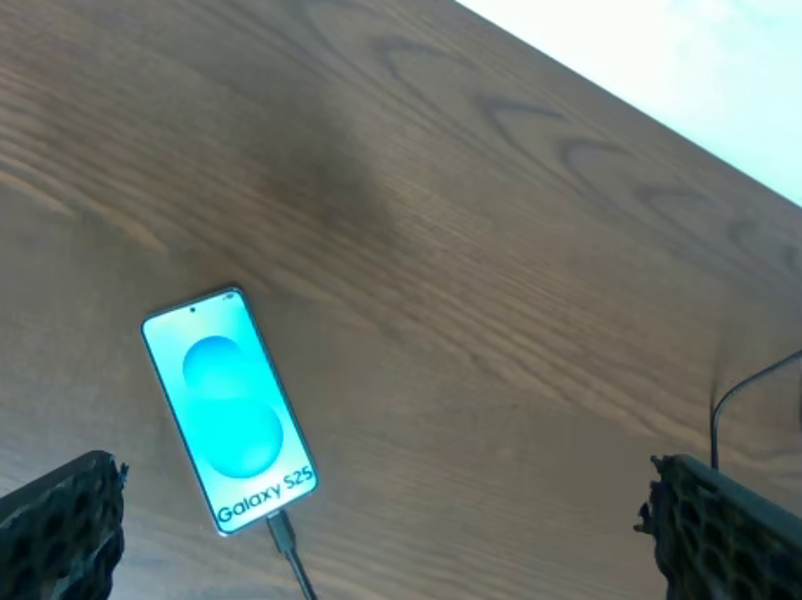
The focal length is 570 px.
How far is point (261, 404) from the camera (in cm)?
37.0
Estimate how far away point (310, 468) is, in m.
0.373
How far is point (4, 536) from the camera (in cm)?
6.9
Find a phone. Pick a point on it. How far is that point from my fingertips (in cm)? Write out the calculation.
Where the fingertips would meet: pixel (379, 487), depth ≈ 9.5 cm
Phone: pixel (220, 383), depth ≈ 36.4 cm
Forward = object depth − fingertip depth = 36.4 − 9.5 = 26.9 cm
Right of the fingertips ≈ -10.6 cm
Down from the fingertips ≈ 2.8 cm
Straight-line distance = √(forward² + right² + down²) = √(26.9² + (-10.6)² + 2.8²) = 29.0 cm
